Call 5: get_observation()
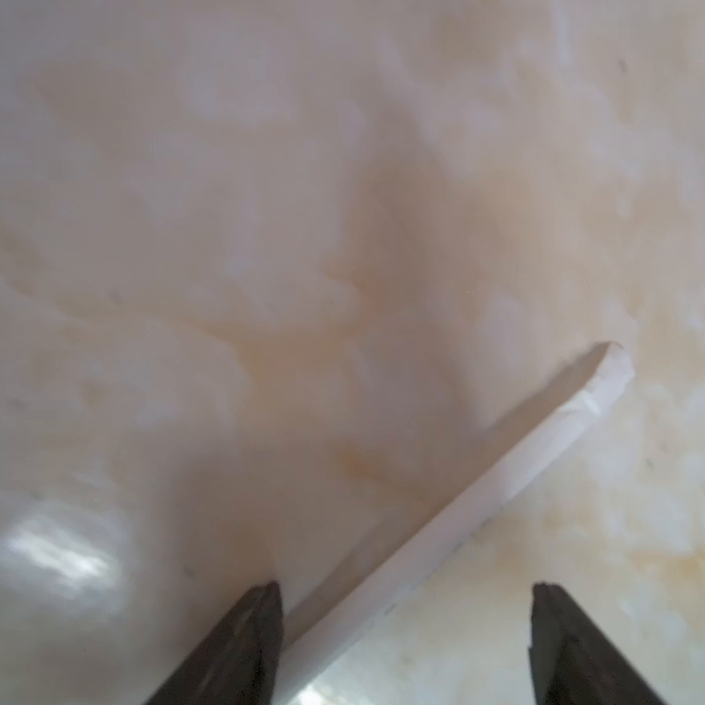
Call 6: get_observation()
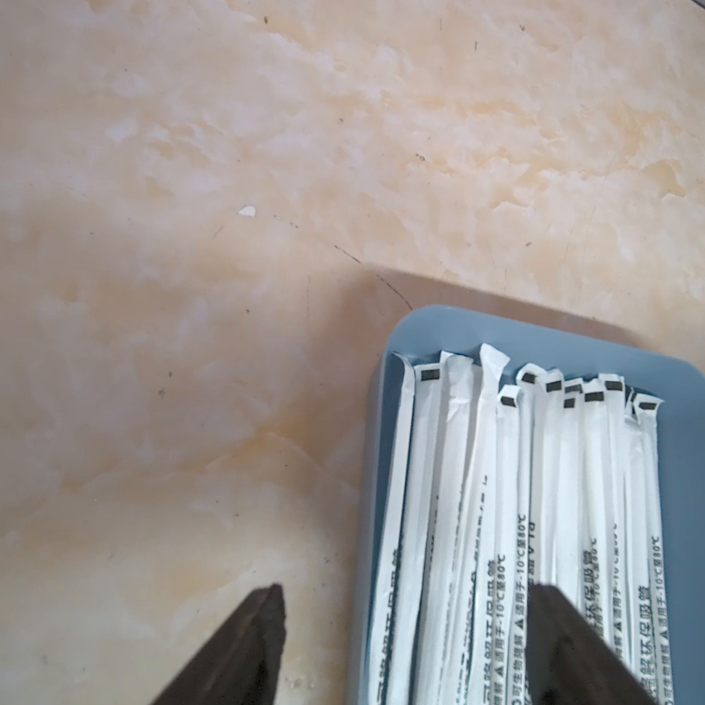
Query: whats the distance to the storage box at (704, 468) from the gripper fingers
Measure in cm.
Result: 20.7 centimeters.
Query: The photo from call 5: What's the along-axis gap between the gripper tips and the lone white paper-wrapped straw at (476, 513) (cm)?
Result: 2.2 centimeters.
